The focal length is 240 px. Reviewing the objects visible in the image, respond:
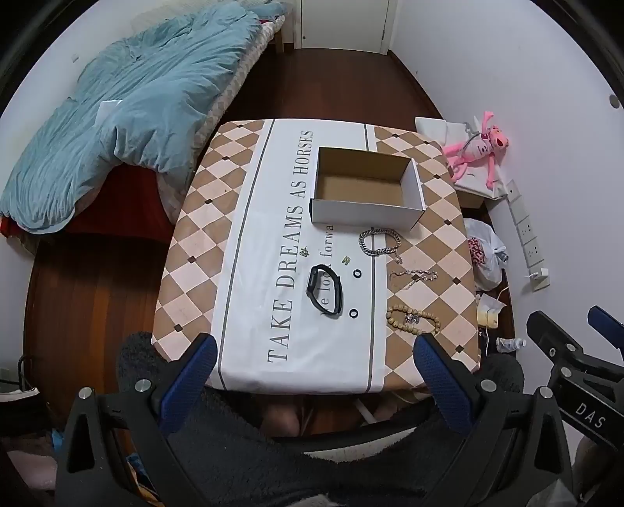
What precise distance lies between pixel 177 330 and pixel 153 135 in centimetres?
40.0

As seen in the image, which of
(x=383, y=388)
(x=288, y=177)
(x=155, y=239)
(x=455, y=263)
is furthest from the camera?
(x=155, y=239)

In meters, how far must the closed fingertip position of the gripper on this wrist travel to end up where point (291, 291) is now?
0.236

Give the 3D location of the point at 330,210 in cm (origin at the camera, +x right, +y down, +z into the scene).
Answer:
(2.6, -8.4, 36.6)

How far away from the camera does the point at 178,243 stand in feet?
1.279

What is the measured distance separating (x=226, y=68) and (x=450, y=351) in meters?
0.958

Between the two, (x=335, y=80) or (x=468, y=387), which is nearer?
(x=468, y=387)

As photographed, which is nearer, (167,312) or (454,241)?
(167,312)

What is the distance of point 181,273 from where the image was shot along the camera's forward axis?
0.370 metres

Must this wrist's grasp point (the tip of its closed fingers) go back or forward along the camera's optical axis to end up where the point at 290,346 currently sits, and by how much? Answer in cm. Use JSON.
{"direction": "forward", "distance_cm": 20.4}

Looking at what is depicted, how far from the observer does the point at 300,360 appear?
0.328 m

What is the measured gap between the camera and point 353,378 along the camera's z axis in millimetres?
319

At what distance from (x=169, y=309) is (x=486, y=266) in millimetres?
930

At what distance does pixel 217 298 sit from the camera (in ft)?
1.171

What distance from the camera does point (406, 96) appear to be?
1316 mm

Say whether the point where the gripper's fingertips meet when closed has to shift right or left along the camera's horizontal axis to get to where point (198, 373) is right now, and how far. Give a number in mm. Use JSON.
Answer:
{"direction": "left", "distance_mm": 50}

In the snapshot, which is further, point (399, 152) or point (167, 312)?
point (399, 152)

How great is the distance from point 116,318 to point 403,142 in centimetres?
121.2

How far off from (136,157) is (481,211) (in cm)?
127.0

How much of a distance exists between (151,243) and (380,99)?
1585mm

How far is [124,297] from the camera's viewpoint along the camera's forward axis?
2.570ft

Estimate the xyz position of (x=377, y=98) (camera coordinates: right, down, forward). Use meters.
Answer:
(0.426, -1.105, 1.273)

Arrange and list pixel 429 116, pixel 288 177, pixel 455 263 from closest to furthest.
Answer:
pixel 455 263 < pixel 288 177 < pixel 429 116

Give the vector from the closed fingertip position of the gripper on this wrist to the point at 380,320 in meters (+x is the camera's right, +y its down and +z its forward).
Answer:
(0.102, 0.051, 0.219)

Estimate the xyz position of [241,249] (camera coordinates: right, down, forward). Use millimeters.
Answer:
(-120, -27, 388)

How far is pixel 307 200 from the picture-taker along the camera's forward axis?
1.394 feet

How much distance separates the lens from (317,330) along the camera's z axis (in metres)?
0.344
